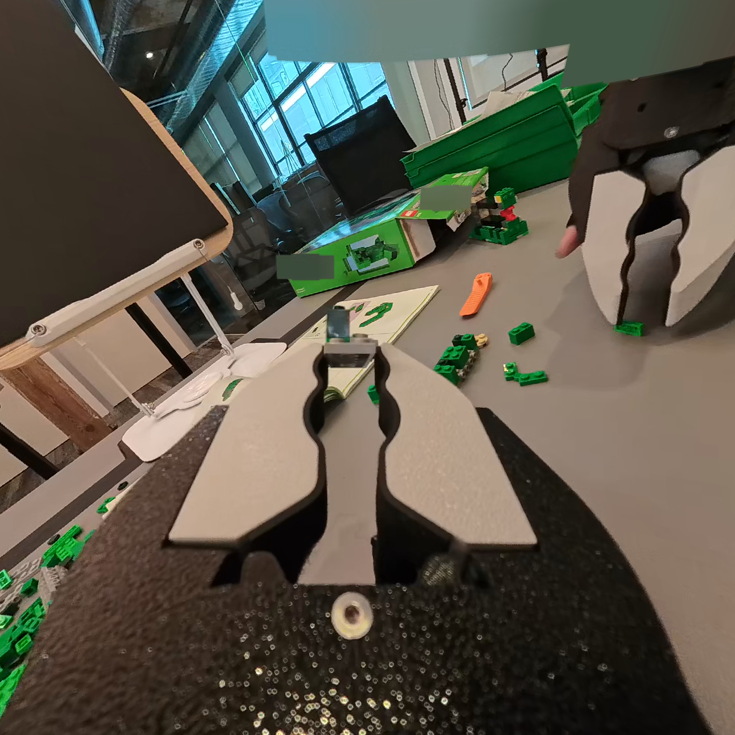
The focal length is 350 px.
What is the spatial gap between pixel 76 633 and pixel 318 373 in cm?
8.4

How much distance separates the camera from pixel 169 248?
1.368 ft

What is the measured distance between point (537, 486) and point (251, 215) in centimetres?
435.5

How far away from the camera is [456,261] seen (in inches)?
18.94

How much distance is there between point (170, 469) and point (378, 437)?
0.19 m

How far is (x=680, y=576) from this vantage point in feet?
0.42

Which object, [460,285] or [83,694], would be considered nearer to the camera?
[83,694]

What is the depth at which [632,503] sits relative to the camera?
5.97 inches

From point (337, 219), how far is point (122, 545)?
13.000 ft

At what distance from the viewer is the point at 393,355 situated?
0.12 metres

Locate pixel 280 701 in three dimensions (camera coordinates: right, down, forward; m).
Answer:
(-0.010, 0.040, 0.041)

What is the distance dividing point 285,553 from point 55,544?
37.7 centimetres

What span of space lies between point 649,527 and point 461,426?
0.11m

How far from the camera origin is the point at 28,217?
34.7 cm

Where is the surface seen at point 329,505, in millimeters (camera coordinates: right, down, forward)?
(-24, 87, 217)

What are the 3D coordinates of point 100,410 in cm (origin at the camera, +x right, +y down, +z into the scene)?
(-249.5, 40.4, 312.7)

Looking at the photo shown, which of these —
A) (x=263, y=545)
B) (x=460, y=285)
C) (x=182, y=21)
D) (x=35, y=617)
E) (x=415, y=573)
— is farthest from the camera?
(x=182, y=21)

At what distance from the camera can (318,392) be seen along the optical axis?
0.10m

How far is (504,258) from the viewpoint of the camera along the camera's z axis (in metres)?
0.42

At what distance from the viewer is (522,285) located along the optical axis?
0.35 m

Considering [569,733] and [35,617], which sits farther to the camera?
[35,617]

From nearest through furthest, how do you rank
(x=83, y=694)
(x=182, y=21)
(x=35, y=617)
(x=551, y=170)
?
(x=83, y=694) < (x=35, y=617) < (x=551, y=170) < (x=182, y=21)

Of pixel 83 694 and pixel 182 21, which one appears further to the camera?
pixel 182 21
